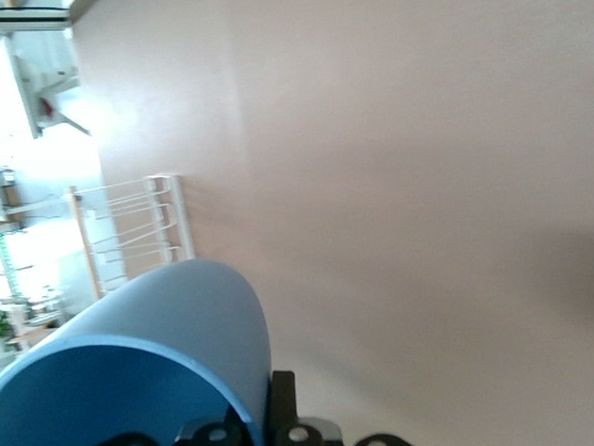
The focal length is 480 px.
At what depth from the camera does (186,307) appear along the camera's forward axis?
0.141 m

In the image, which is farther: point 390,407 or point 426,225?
point 390,407

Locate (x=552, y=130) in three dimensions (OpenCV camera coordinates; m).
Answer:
(0.178, -0.064, 0.328)

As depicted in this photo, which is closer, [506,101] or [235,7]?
[506,101]

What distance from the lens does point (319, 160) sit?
541mm

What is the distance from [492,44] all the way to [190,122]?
0.532 m

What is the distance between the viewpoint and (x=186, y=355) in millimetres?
117

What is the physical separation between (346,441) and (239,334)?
0.573 meters

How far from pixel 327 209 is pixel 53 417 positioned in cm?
41.7

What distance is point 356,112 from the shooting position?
1.560 feet

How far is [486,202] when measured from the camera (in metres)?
0.384

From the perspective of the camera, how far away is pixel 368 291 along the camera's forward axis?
1.743 feet

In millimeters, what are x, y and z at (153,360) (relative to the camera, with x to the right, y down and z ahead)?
(-60, 58, 199)

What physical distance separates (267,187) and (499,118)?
34.6cm

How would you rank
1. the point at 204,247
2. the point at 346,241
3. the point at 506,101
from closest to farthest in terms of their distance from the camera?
the point at 506,101 < the point at 346,241 < the point at 204,247

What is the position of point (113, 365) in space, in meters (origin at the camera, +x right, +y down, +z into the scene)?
(-0.072, 0.056, 0.187)

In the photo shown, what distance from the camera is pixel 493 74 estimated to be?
35.2 centimetres

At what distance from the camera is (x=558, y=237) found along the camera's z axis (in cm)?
34.4

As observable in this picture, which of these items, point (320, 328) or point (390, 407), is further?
point (320, 328)

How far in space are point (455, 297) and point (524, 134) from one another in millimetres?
163

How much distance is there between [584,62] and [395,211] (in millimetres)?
209

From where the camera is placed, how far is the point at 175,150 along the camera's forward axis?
84.7 cm

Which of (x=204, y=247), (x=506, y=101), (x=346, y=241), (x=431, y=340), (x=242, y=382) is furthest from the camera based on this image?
(x=204, y=247)
